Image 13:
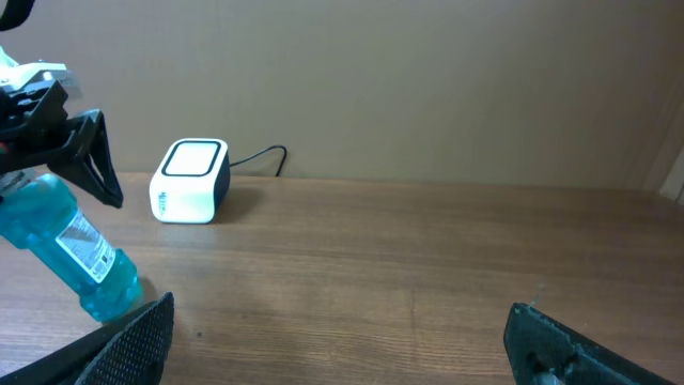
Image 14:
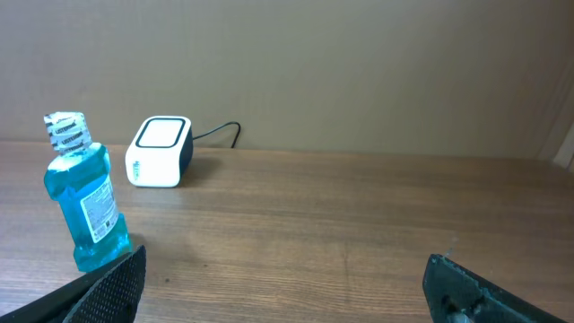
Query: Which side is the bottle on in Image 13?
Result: left
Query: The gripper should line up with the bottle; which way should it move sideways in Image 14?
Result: left
